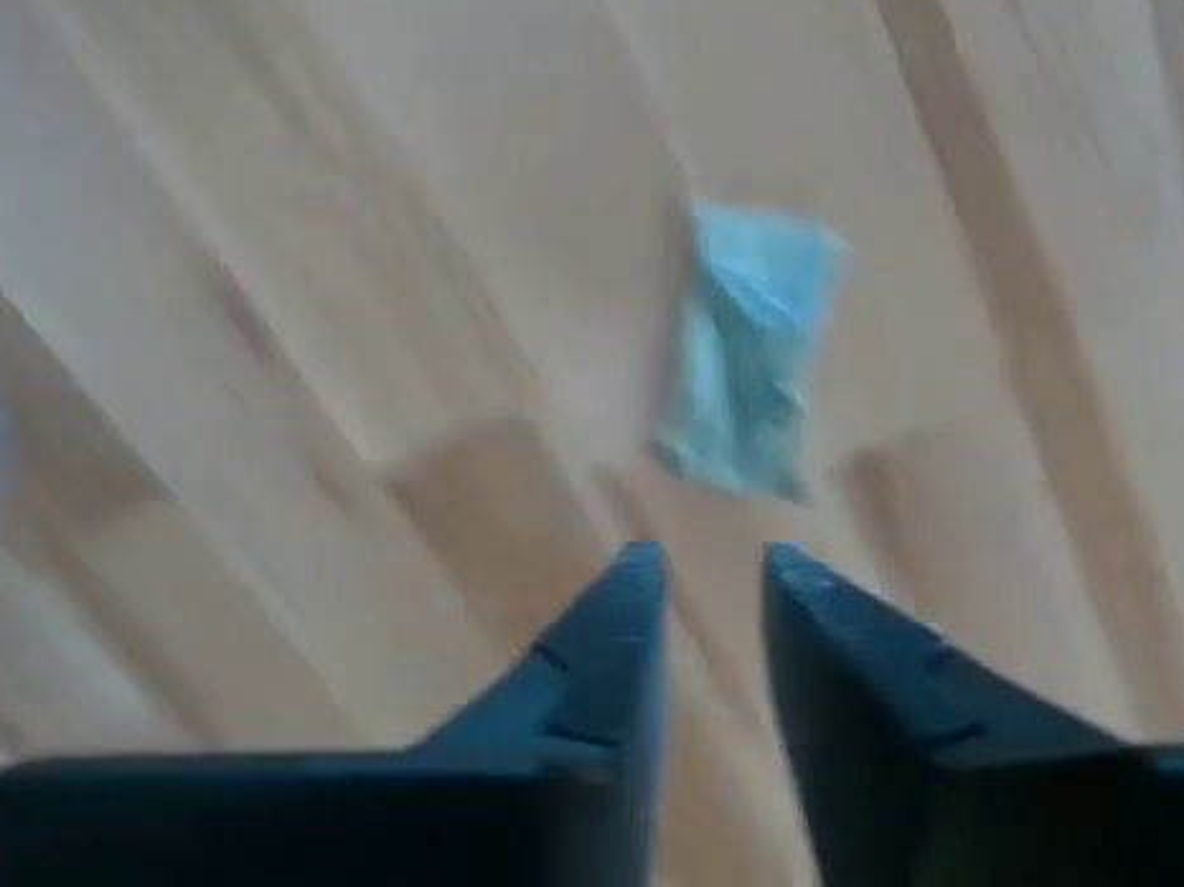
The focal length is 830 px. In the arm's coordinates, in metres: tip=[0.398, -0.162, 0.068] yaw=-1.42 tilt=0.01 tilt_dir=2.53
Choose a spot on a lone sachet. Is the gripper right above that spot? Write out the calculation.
Lone sachet: at (748, 349)
Going straight down, the gripper lands at: (689, 397)
Offset right in the picture ≈ 0.013 m
Offset up in the picture ≈ 0.010 m
Picture right, in the arm's axes = (cos(yaw), sin(yaw)) = (cos(-1.42), sin(-1.42)) = (0.150, -0.989)
Picture up, in the arm's axes = (-sin(yaw), cos(yaw)) = (0.989, 0.150)
Move = offset right × picture right + offset up × picture up = 0.013 × (0.150, -0.989) + 0.010 × (0.989, 0.150) = (0.012, -0.011) m
Target = tip + move = (0.398, -0.162) + (0.012, -0.011) = (0.410, -0.173) m
Length of the move = √(0.012² + (-0.011)²) = 0.016 m
Lined up (within 0.02 m)? 0.016 < 0.02, so yes
